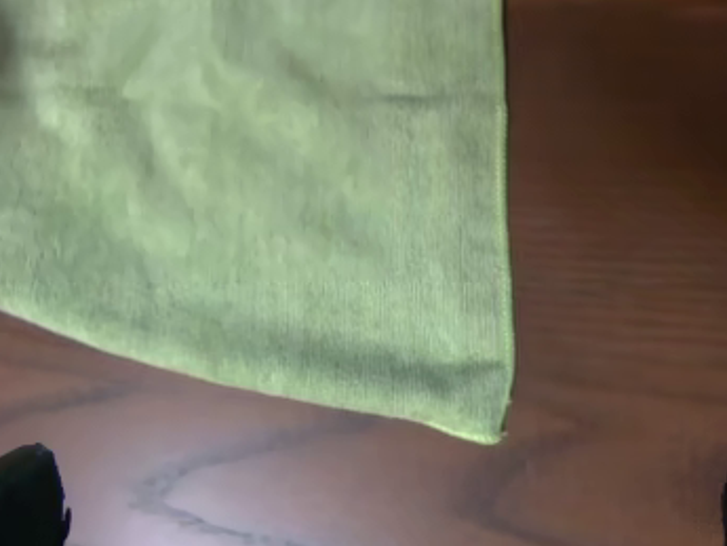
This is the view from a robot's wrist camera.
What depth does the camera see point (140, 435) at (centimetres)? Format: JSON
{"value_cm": 30.6}
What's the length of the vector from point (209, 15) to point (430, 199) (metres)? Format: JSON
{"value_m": 0.133}
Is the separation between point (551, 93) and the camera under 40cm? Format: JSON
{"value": true}
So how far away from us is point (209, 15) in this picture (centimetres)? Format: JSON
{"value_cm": 31.2}
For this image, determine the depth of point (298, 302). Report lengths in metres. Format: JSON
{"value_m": 0.299}
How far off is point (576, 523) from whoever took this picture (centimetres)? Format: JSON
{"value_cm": 27.9}
